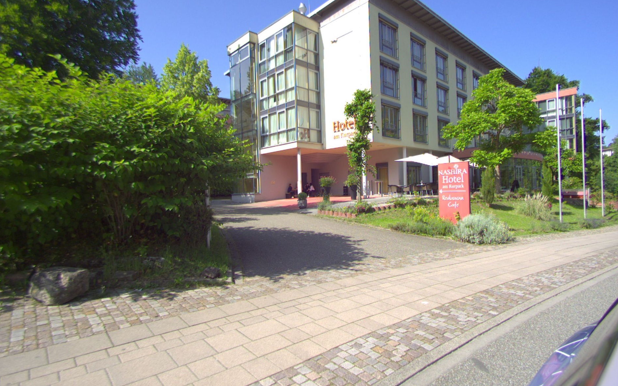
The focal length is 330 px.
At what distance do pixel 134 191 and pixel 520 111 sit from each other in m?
22.0

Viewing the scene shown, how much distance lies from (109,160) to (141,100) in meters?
1.10

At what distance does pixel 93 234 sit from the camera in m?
5.91

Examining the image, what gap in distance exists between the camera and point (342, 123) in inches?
925

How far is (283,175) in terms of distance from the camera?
28.1m

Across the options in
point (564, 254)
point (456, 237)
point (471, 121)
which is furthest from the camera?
point (471, 121)

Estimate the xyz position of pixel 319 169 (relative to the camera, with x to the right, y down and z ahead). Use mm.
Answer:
(1048, -2174, 31343)

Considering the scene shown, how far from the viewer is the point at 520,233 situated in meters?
11.9

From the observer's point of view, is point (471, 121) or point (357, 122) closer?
point (357, 122)

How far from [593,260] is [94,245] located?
33.7 ft

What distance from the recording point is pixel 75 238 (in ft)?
18.8

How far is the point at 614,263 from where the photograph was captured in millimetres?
7078

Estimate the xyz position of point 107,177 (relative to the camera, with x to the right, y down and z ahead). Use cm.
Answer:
(-310, -23, 497)

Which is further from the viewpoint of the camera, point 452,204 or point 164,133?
point 452,204

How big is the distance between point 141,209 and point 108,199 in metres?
0.55

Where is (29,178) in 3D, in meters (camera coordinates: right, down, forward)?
(-4.04, -0.20, 4.64)

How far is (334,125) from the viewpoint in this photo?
23967mm

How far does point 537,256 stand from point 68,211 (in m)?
9.93

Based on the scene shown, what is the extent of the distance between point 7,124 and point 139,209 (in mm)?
2280

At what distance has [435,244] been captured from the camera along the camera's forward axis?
9.45 m

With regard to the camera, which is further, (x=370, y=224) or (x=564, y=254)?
(x=370, y=224)

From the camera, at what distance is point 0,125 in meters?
4.59

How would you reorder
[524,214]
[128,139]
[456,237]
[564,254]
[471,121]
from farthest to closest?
[471,121] → [524,214] → [456,237] → [564,254] → [128,139]
